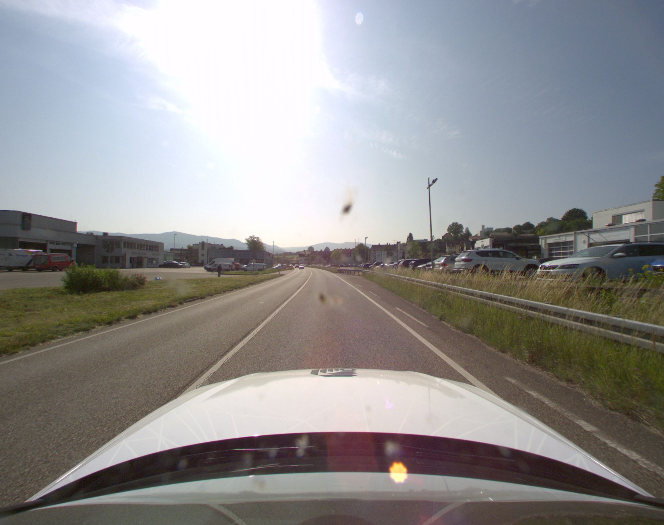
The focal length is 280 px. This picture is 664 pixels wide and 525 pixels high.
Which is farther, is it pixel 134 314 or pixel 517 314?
pixel 134 314

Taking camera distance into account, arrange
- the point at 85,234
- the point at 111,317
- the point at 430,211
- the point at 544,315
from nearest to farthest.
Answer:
the point at 544,315
the point at 111,317
the point at 430,211
the point at 85,234

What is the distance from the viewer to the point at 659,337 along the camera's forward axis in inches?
127

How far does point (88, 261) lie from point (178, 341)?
68.1 metres

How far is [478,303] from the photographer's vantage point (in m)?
6.55

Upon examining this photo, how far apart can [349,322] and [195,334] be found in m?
3.75

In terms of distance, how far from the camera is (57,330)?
6333mm

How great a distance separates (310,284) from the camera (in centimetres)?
2193

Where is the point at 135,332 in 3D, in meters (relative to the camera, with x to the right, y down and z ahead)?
(-4.86, 1.70, 6.86)

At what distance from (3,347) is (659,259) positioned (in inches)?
622

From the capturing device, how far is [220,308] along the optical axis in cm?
1036

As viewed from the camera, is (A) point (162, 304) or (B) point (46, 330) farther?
(A) point (162, 304)

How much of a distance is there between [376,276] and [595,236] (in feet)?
82.3

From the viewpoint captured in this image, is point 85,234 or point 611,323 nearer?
point 611,323

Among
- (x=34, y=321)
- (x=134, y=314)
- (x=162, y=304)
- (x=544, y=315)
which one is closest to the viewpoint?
(x=544, y=315)

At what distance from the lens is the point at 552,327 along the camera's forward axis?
14.5ft

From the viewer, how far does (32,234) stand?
141 feet

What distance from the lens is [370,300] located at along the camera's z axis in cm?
1189

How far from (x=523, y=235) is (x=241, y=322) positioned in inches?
1754

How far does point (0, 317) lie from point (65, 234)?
56955 millimetres

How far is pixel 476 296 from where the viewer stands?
7.55 metres

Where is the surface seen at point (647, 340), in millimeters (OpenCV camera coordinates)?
(3185, 776, 2834)

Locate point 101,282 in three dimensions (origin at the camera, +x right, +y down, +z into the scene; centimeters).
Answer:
(-1097, 92, 1318)
